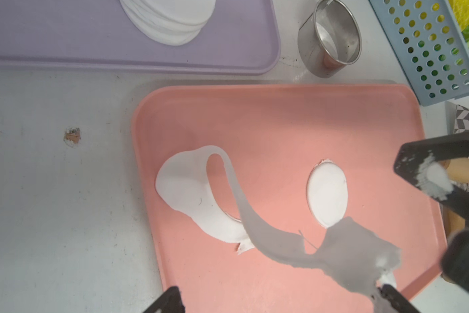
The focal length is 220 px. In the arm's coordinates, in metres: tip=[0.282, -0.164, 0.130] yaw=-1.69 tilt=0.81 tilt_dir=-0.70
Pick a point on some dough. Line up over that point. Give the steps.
Dough: pixel (186, 188)
Going straight down, the gripper lands at: (198, 243)
Offset right in the picture ≈ -0.012 m
Offset up in the picture ≈ 0.044 m
Picture right, in the arm's axes = (cos(yaw), sin(yaw)) = (cos(-1.69), sin(-1.69)) = (-0.119, -0.993)
Picture up, in the arm's axes = (-sin(yaw), cos(yaw)) = (0.993, -0.119)
Move = offset right × picture right + offset up × picture up = -0.012 × (-0.119, -0.993) + 0.044 × (0.993, -0.119) = (0.045, 0.007) m
Goal = tip + move = (0.282, -0.164) + (0.045, 0.007) = (0.327, -0.157) m
Distance to move = √(0.045² + 0.007²) = 0.046 m
Already lined up (within 0.02 m)? 0.046 ≥ 0.02, so no
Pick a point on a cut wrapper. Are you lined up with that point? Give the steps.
Cut wrapper: pixel (327, 193)
Going straight down, the gripper lands at: (198, 243)
Offset right in the picture ≈ 0.146 m
Offset up in the picture ≈ 0.041 m
Picture right, in the arm's axes = (cos(yaw), sin(yaw)) = (cos(-1.69), sin(-1.69)) = (-0.119, -0.993)
Picture up, in the arm's axes = (-sin(yaw), cos(yaw)) = (0.993, -0.119)
Move = offset right × picture right + offset up × picture up = 0.146 × (-0.119, -0.993) + 0.041 × (0.993, -0.119) = (0.023, -0.150) m
Goal = tip + move = (0.282, -0.164) + (0.023, -0.150) = (0.305, -0.314) m
Distance to move = √(0.023² + (-0.150)²) = 0.152 m
Lined up (within 0.02 m)? 0.152 ≥ 0.02, so no
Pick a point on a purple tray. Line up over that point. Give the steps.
Purple tray: pixel (15, 17)
Going straight down, the gripper lands at: (198, 243)
Offset right in the picture ≈ -0.132 m
Offset up in the picture ≈ 0.151 m
Picture right, in the arm's axes = (cos(yaw), sin(yaw)) = (cos(-1.69), sin(-1.69)) = (-0.119, -0.993)
Picture up, in the arm's axes = (-sin(yaw), cos(yaw)) = (0.993, -0.119)
Move = offset right × picture right + offset up × picture up = -0.132 × (-0.119, -0.993) + 0.151 × (0.993, -0.119) = (0.166, 0.113) m
Goal = tip + move = (0.282, -0.164) + (0.166, 0.113) = (0.448, -0.051) m
Distance to move = √(0.166² + 0.113²) = 0.201 m
Already lined up (within 0.02 m)? 0.201 ≥ 0.02, so no
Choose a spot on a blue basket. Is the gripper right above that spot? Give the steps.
Blue basket: pixel (430, 51)
Going straight down, the gripper lands at: (198, 243)
Offset right in the picture ≈ 0.309 m
Offset up in the picture ≈ 0.234 m
Picture right, in the arm's axes = (cos(yaw), sin(yaw)) = (cos(-1.69), sin(-1.69)) = (-0.119, -0.993)
Picture up, in the arm's axes = (-sin(yaw), cos(yaw)) = (0.993, -0.119)
Move = offset right × picture right + offset up × picture up = 0.309 × (-0.119, -0.993) + 0.234 × (0.993, -0.119) = (0.196, -0.335) m
Goal = tip + move = (0.282, -0.164) + (0.196, -0.335) = (0.478, -0.499) m
Distance to move = √(0.196² + (-0.335)²) = 0.388 m
Lined up (within 0.02 m)? 0.388 ≥ 0.02, so no
